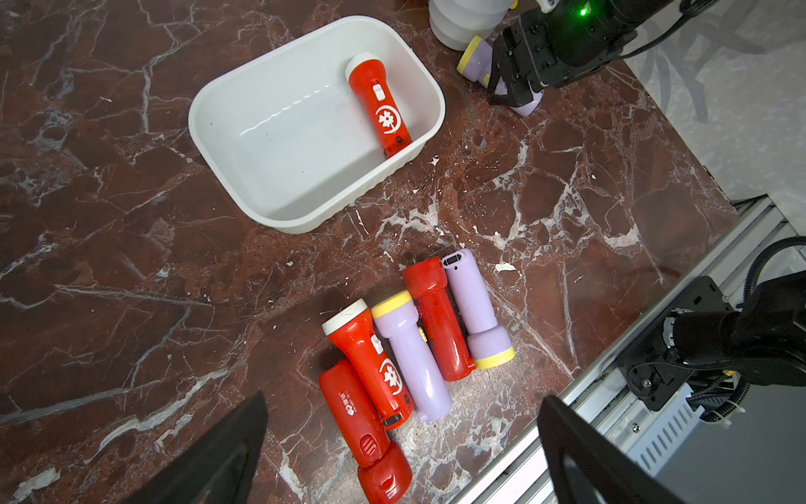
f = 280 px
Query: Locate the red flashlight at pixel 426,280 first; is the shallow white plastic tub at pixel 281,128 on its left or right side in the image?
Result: Left
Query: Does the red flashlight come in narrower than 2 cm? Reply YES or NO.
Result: NO
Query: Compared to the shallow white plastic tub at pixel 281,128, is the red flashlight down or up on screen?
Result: Down
